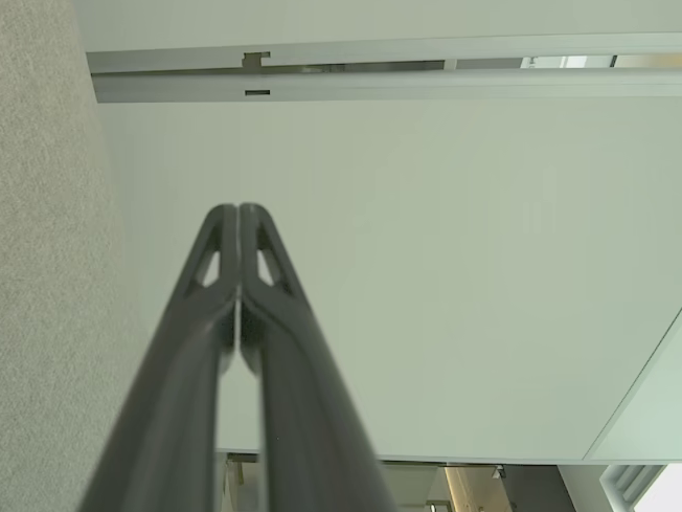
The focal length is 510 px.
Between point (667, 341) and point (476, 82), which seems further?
point (667, 341)

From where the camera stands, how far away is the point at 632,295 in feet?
3.31

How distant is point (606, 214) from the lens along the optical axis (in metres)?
0.88

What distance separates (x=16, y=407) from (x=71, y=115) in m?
0.19

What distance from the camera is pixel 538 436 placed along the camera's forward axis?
130.5 centimetres

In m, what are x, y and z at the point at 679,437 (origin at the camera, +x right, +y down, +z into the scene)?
(0.746, 0.397, 1.346)

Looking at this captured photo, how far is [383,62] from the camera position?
67.9 cm

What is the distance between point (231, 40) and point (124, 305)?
1.267 ft

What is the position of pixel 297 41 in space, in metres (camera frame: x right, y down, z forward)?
(-0.050, -0.281, 0.636)

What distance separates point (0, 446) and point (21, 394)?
0.091ft

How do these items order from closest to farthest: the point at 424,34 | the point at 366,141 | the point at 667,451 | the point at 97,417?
1. the point at 97,417
2. the point at 424,34
3. the point at 366,141
4. the point at 667,451

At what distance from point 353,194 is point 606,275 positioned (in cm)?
46.5

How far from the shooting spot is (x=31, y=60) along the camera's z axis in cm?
24.8

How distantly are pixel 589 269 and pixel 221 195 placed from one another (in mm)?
628

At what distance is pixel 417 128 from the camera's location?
74.1 centimetres

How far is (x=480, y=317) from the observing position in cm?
102.3

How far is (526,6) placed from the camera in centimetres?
63.5

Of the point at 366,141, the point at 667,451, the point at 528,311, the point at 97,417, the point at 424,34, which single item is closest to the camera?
the point at 97,417

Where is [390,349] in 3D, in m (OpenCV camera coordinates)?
(0.096, 0.177, 1.071)

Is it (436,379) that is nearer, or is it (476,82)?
(476,82)

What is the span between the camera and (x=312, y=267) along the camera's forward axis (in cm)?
91.1

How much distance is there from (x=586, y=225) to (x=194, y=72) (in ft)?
2.14

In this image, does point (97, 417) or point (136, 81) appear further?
point (136, 81)
